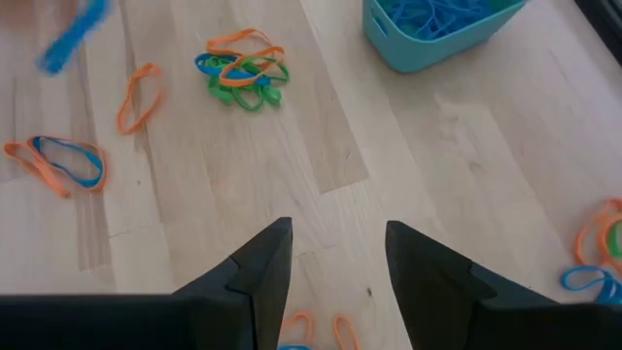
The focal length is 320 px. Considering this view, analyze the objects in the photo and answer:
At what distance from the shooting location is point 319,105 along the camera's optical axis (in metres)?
0.31

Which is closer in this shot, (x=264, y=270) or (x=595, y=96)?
(x=264, y=270)

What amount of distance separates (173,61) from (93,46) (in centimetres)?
8.8

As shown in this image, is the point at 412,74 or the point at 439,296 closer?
the point at 439,296

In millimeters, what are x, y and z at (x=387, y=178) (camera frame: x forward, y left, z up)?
(289, -69, -2)

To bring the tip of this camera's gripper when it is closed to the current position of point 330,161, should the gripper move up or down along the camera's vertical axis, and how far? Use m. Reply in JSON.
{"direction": "up", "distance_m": 0.032}

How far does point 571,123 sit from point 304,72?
27.1 cm

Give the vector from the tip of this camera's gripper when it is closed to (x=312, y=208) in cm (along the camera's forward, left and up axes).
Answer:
(17.0, 1.0, -1.0)

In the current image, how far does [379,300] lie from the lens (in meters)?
0.26

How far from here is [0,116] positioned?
0.987ft

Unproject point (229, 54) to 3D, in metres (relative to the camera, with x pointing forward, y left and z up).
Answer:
(0.317, 0.083, 0.123)

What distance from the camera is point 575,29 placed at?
34.3cm

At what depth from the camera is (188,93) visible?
312 millimetres

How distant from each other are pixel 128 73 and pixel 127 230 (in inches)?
6.35

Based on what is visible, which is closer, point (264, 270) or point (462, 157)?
point (264, 270)

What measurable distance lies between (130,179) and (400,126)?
257 mm

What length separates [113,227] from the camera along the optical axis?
271 millimetres

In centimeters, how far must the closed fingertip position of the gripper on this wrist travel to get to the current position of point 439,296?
4.3

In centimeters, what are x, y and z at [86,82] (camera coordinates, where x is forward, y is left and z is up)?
(31.4, 22.6, 9.5)

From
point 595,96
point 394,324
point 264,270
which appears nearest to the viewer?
point 264,270

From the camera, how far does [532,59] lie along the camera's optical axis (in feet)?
1.09

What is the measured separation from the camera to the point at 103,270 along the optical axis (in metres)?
0.26

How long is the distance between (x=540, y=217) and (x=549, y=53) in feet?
0.60

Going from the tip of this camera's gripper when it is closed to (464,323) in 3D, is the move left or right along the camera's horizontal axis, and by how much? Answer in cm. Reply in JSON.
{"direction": "right", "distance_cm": 2.0}

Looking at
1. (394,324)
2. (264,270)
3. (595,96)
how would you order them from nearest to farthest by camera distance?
(264,270) < (394,324) < (595,96)

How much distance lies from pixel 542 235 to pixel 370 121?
0.18 meters

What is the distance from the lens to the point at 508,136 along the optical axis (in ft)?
1.00
